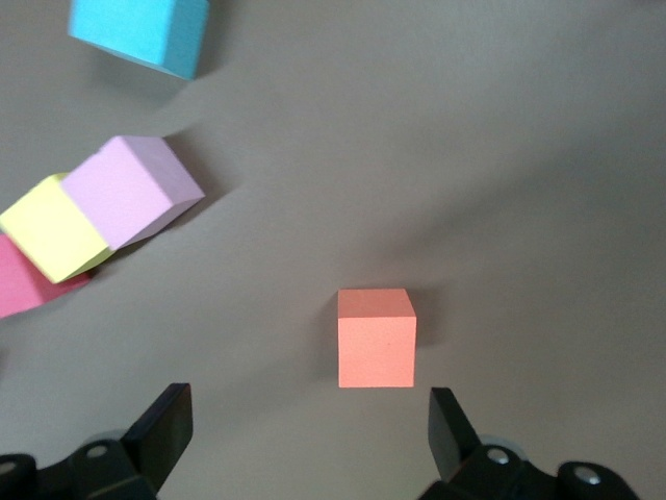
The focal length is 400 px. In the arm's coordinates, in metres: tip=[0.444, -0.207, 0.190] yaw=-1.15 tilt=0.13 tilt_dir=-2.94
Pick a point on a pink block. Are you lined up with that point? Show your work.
Pink block: pixel (376, 318)
Where the gripper would land: (330, 276)
Gap right in the image ≈ 0.036 m
Gap up in the image ≈ -0.017 m
Image right, in the arm's axes = (cos(yaw), sin(yaw)) = (cos(-1.15), sin(-1.15)) = (0.408, -0.913)
Image up, in the arm's axes = (-sin(yaw), cos(yaw)) = (0.913, 0.408)
Move = gap right × image right + gap up × image up = 0.036 × (0.408, -0.913) + (-0.017) × (0.913, 0.408) = (-0.001, -0.040) m
Target = tip + move = (0.444, -0.207) + (-0.001, -0.040) = (0.443, -0.247) m
Distance to move = √((-0.001)² + (-0.040)²) = 0.040 m
Lined up (within 0.02 m)? 0.040 ≥ 0.02, so no
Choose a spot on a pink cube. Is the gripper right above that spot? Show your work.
Pink cube: pixel (26, 289)
Where the gripper would land: (330, 276)
Gap right in the image ≈ -0.231 m
Gap up in the image ≈ 0.010 m (measured in the arm's xy plane; from this camera angle, the point appears below the landing spot)
Image right, in the arm's axes = (cos(yaw), sin(yaw)) = (cos(-1.15), sin(-1.15)) = (0.408, -0.913)
Image up, in the arm's axes = (-sin(yaw), cos(yaw)) = (0.913, 0.408)
Move = gap right × image right + gap up × image up = -0.231 × (0.408, -0.913) + 0.010 × (0.913, 0.408) = (-0.085, 0.215) m
Target = tip + move = (0.444, -0.207) + (-0.085, 0.215) = (0.359, 0.008) m
Distance to move = √((-0.085)² + 0.215²) = 0.231 m
Lined up (within 0.02 m)? 0.231 ≥ 0.02, so no
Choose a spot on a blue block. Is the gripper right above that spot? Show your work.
Blue block: pixel (156, 33)
Where the gripper would land: (330, 276)
Gap right in the image ≈ -0.107 m
Gap up in the image ≈ 0.183 m
Image right, in the arm's axes = (cos(yaw), sin(yaw)) = (cos(-1.15), sin(-1.15)) = (0.408, -0.913)
Image up, in the arm's axes = (-sin(yaw), cos(yaw)) = (0.913, 0.408)
Move = gap right × image right + gap up × image up = -0.107 × (0.408, -0.913) + 0.183 × (0.913, 0.408) = (0.123, 0.172) m
Target = tip + move = (0.444, -0.207) + (0.123, 0.172) = (0.567, -0.035) m
Distance to move = √(0.123² + 0.172²) = 0.211 m
Lined up (within 0.02 m)? 0.211 ≥ 0.02, so no
